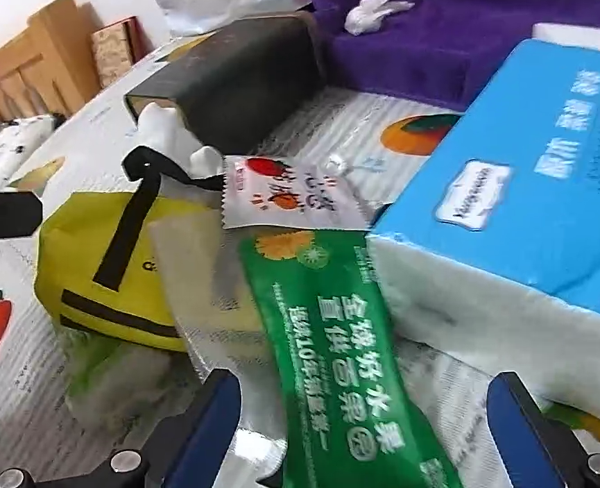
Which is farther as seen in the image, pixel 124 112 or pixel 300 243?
pixel 124 112

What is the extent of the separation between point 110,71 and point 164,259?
0.920 metres

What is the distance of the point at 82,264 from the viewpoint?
148 millimetres

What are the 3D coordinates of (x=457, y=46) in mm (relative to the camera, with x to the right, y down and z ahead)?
(119, -159, 297)

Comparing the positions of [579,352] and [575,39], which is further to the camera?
[575,39]

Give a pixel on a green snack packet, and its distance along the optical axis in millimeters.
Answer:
(354, 405), 124 millimeters

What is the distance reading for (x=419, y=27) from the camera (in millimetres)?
346

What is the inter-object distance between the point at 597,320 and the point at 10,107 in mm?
1757

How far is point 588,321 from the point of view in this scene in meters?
0.084

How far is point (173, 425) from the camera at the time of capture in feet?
0.278

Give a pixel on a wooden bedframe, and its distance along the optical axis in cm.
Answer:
(28, 72), 100.9 cm

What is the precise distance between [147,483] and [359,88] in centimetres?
27.8

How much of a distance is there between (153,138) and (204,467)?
0.170 m

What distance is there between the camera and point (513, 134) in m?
0.127

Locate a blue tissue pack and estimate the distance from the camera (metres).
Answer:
(549,211), 0.102 metres

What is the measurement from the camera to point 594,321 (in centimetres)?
8.3

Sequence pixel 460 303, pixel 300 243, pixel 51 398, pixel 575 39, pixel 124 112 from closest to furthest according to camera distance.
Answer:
1. pixel 460 303
2. pixel 300 243
3. pixel 51 398
4. pixel 575 39
5. pixel 124 112

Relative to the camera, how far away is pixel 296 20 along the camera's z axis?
26.4 centimetres

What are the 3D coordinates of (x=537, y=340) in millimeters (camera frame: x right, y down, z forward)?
(64, 26, 101)

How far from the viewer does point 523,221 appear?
4.04 inches
